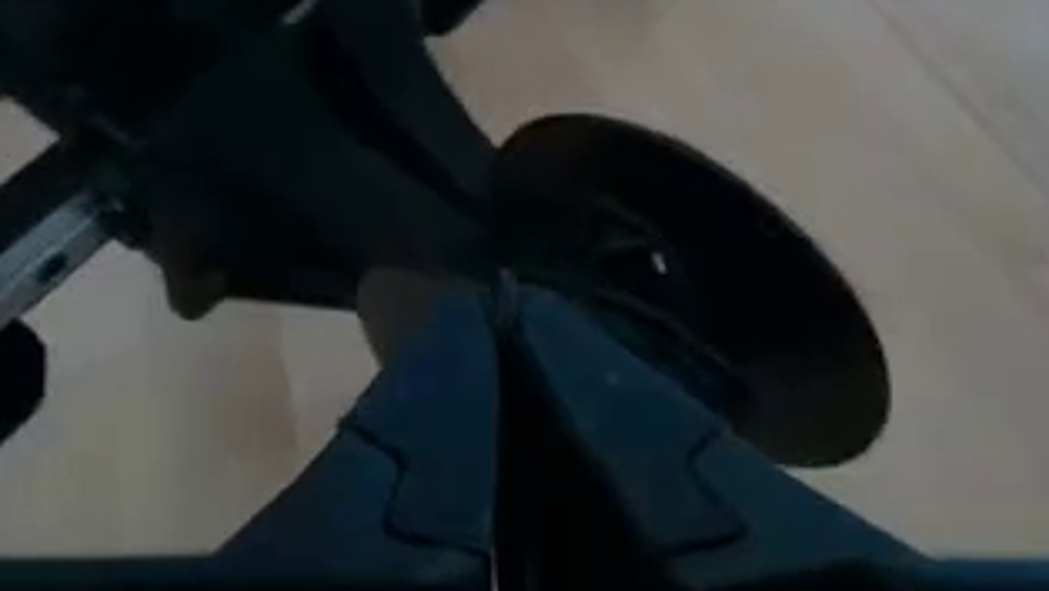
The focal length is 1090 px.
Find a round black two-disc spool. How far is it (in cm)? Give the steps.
Location: (633, 225)
Edges: (513, 138), (885, 416)
Span in the image = √((885 − 513)² + (416 − 138)²) = 464 px
Real span ≈ 7.3 cm
Depth = focal length × real span ÷ span in the image = 1090 × 7.3 ÷ 464 = 17.1 cm
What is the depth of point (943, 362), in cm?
29.7
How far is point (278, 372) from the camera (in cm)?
33.0
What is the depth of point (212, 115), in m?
0.18
